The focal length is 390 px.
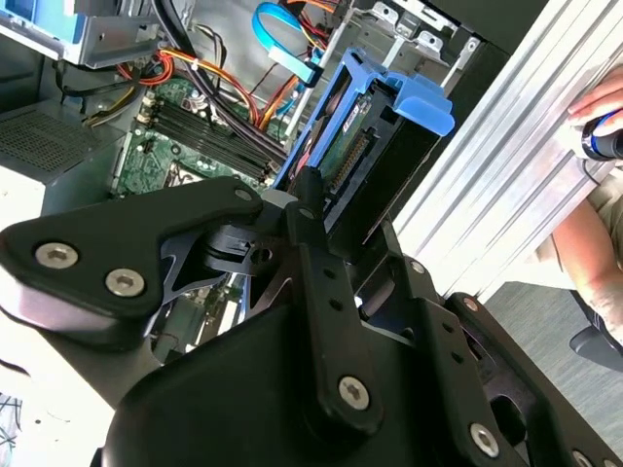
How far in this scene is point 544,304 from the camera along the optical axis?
63.17 inches

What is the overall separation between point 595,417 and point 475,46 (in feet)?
7.93

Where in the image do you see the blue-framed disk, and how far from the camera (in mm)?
[359,146], 132 mm

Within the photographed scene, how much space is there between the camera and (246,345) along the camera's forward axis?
7.2 centimetres

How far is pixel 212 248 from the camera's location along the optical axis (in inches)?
4.16

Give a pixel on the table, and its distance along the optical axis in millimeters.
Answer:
(506, 176), 463 millimeters

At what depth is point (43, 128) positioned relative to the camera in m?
0.37

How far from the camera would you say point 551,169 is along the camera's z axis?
457 mm

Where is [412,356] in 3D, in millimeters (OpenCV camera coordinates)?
(23, 29, 88)

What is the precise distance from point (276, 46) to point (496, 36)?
13.5 cm

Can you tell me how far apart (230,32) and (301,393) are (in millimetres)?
409

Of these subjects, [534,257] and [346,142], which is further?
[534,257]

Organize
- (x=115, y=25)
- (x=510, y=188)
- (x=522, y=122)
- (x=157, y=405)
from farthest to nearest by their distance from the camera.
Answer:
(x=510, y=188) > (x=522, y=122) > (x=115, y=25) > (x=157, y=405)

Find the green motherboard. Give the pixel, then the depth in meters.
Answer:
(184, 127), 0.423 meters

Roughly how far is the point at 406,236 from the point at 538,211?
167mm

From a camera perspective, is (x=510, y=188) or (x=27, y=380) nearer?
(x=27, y=380)

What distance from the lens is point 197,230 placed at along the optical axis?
0.09 metres

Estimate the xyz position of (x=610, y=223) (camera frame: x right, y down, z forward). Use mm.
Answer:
(517, -14, 655)

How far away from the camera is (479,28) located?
0.765 ft

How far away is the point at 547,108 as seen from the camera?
0.42 meters
